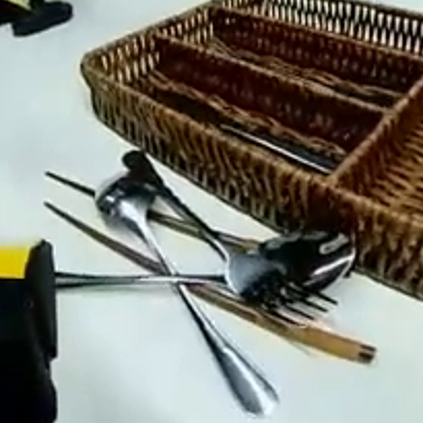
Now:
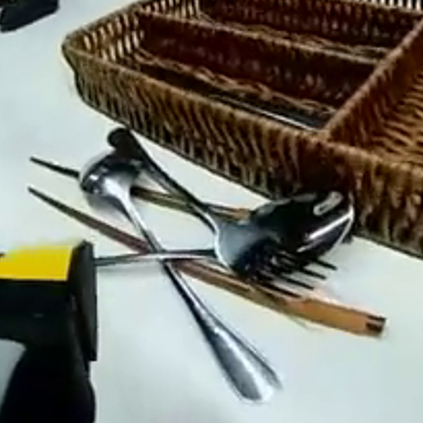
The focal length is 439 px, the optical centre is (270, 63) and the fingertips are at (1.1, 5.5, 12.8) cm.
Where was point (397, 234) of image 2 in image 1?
[391, 273]
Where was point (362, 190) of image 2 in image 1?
[363, 233]
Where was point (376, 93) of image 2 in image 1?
[382, 142]
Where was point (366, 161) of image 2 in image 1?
[369, 209]
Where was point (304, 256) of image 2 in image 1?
[308, 289]
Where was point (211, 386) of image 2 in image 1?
[217, 401]
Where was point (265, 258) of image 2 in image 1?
[273, 289]
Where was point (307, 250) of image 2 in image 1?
[311, 284]
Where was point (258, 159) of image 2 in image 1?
[270, 196]
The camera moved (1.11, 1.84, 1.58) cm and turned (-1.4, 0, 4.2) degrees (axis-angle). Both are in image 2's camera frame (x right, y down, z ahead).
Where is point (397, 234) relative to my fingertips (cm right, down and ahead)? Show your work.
In image 1: (391, 273)
Lens distortion: too large to triangulate
Depth ~ 18.6 cm
Right of the camera ~ 5.8 cm
Down from the camera ~ 7.9 cm
Offset = (right, down, depth) - fingertips = (5.8, 7.9, 18.6) - (1.1, 5.5, 12.8) = (4.7, 2.4, 5.8) cm
Is that point where the fingertips would close? no
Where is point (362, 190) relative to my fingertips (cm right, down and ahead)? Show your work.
In image 1: (363, 233)
Lens distortion: too large to triangulate
Depth ~ 18.8 cm
Right of the camera ~ 4.1 cm
Down from the camera ~ 5.7 cm
Offset = (right, down, depth) - fingertips = (4.1, 5.7, 18.8) - (1.1, 5.5, 12.8) = (3.0, 0.2, 6.0) cm
Is that point where the fingertips would close? no
